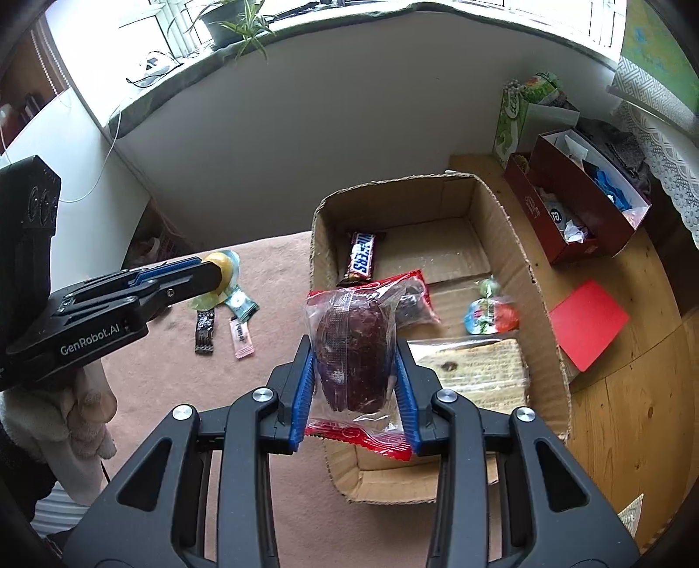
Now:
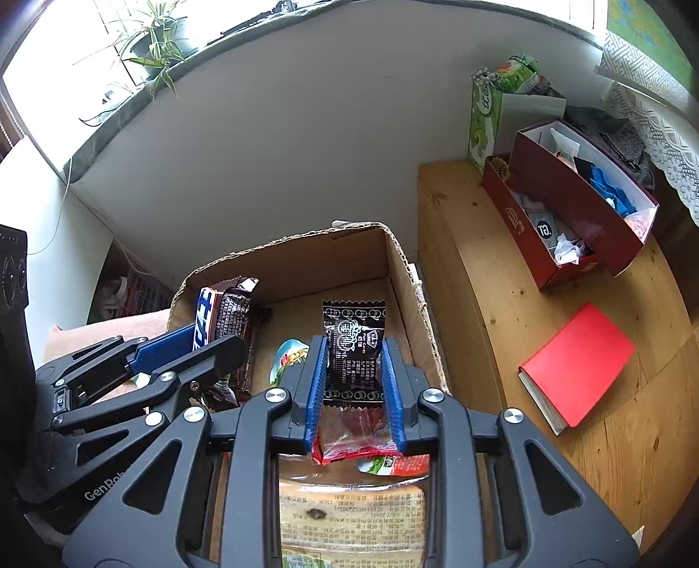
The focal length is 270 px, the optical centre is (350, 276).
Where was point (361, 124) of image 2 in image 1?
[408, 114]
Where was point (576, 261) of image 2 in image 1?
[581, 240]
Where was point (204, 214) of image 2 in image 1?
[251, 180]
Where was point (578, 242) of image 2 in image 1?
[582, 228]
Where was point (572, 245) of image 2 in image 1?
[577, 230]
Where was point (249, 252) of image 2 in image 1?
[384, 183]
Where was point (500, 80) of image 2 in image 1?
[527, 92]
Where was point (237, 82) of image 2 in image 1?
[308, 63]
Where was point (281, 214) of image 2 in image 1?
[324, 186]
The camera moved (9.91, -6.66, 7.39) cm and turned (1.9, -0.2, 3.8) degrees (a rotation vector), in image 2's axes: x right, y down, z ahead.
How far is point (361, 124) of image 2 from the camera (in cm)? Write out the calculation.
In image 1: (408, 114)
Lens distortion: too large to triangulate
Estimated depth ≈ 52.8 cm
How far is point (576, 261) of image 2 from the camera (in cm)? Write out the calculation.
In image 1: (581, 240)
Lens distortion: too large to triangulate
Estimated depth ≈ 33.5 cm
